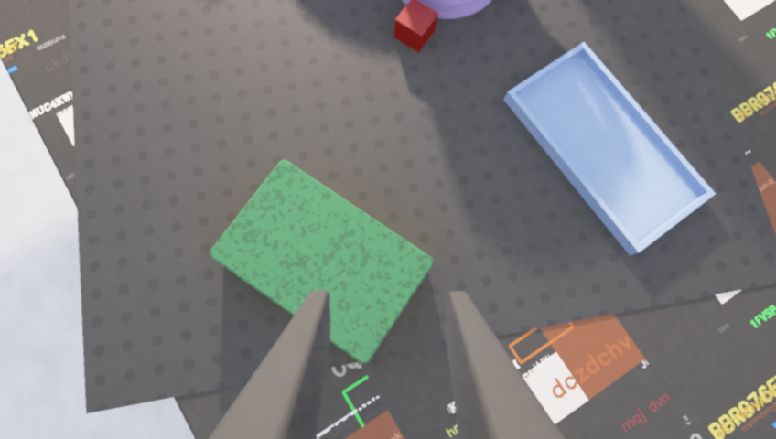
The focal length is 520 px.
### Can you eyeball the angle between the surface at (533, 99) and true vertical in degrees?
90 degrees

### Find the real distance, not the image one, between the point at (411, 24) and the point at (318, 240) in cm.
16.5 cm

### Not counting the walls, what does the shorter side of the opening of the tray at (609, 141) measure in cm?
6.3 cm

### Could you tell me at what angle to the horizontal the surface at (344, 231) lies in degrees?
0 degrees

